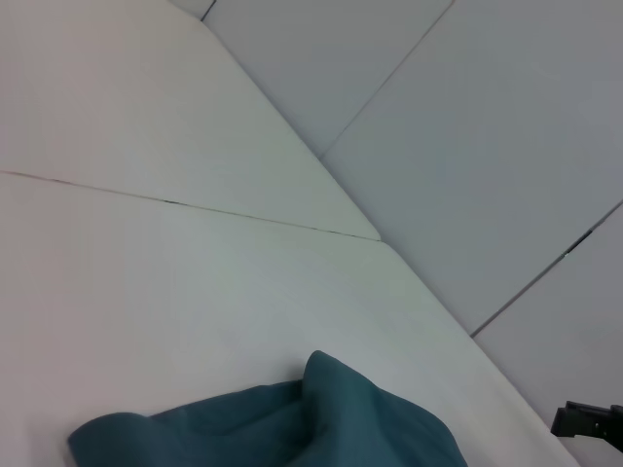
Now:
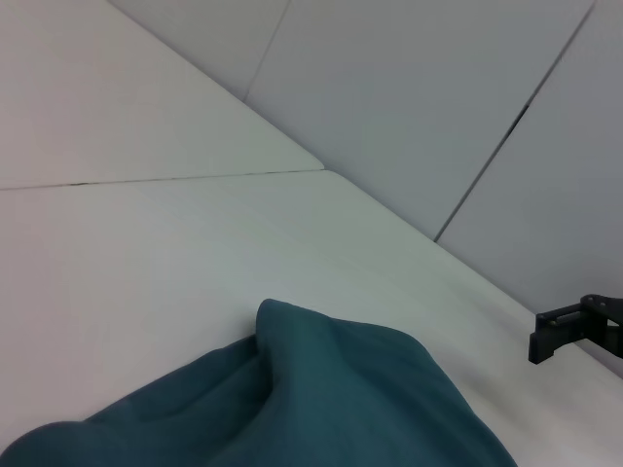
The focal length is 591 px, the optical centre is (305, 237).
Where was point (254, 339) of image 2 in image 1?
[300, 384]
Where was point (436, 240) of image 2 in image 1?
[473, 336]
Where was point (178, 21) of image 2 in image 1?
[279, 75]
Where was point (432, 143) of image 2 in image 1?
[491, 243]
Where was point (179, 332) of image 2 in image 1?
[234, 360]
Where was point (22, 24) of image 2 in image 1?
[147, 47]
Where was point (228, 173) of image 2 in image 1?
[296, 223]
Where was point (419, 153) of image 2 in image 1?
[475, 249]
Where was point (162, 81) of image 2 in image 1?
[253, 125]
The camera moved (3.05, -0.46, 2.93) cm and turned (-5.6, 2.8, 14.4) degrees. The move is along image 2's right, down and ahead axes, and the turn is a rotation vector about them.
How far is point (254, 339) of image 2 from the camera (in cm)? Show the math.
Same point in image 1: (300, 384)
Lens distortion: small
Corrected for the turn = (300, 384) rotated by (5.6, -2.8, -14.4) degrees = (301, 325)
Shift in x = 301 - 254 = 47 px
Pixels from centre = 301 - 305 = -4 px
Depth = (focal length * move right - pixels from centre * move ahead) / shift = (591 * 3.05 - (-4) * 2.93) / 47 = (1802.55 - (-11.72)) / 47 = 1814.27 / 47 = 38.6 cm
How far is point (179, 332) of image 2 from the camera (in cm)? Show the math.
Same point in image 1: (234, 360)
Lens distortion: small
Corrected for the turn = (234, 360) rotated by (5.6, -2.8, -14.4) degrees = (232, 319)
Shift in x = 232 - 179 = 53 px
Pixels from centre = 232 - 305 = -73 px
Depth = (focal length * move right - pixels from centre * move ahead) / shift = (591 * 3.05 - (-73) * 2.93) / 53 = (1802.55 - (-213.89)) / 53 = 2016.44 / 53 = 38.0 cm
